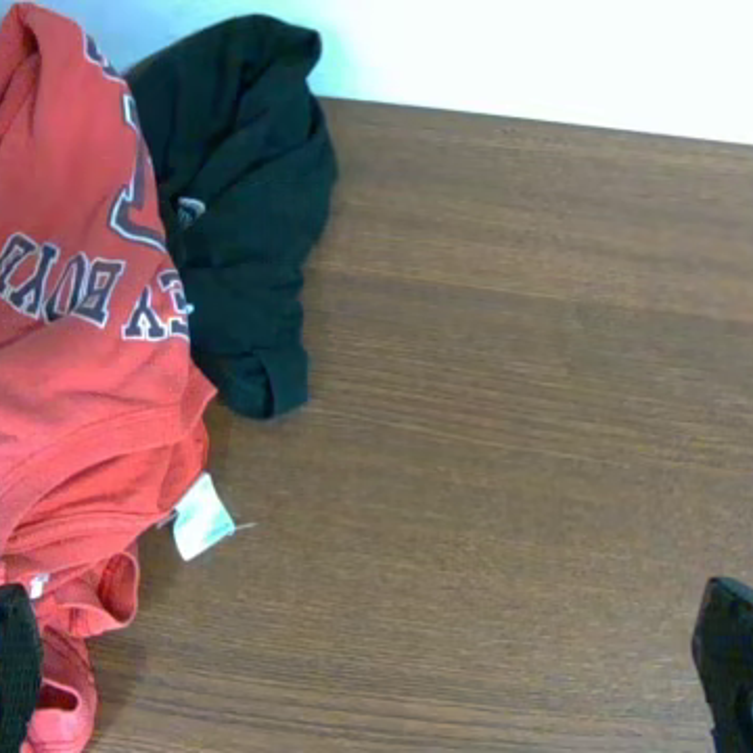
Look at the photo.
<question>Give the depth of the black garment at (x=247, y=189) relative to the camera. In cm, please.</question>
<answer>41.3 centimetres</answer>
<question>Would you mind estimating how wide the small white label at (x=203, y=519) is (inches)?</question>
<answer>1.2 inches</answer>
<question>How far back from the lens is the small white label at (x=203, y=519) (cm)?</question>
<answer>37.1 centimetres</answer>
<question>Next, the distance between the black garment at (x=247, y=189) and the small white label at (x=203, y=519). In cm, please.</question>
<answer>19.8 centimetres</answer>
